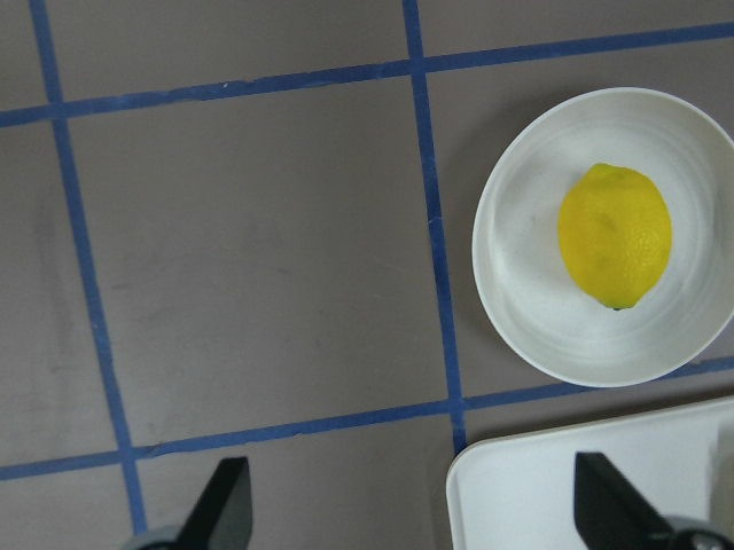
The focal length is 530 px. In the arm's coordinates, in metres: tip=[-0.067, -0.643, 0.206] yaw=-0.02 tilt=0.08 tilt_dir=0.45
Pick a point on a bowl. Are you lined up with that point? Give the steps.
Bowl: at (582, 343)
Where the gripper would land: (366, 333)
Offset right in the picture ≈ 0.155 m
Offset up in the picture ≈ -0.012 m
Picture right, in the arm's axes = (cos(yaw), sin(yaw)) = (cos(-0.02), sin(-0.02)) = (1.000, -0.020)
Picture up, in the arm's axes = (-sin(yaw), cos(yaw)) = (0.020, 1.000)
Move = offset right × picture right + offset up × picture up = 0.155 × (1.000, -0.020) + (-0.012) × (0.020, 1.000) = (0.155, -0.015) m
Target = tip + move = (-0.067, -0.643) + (0.155, -0.015) = (0.088, -0.658) m
Length of the move = √(0.155² + (-0.015)²) = 0.156 m
Lined up (within 0.02 m)? 0.156 ≥ 0.02, so no
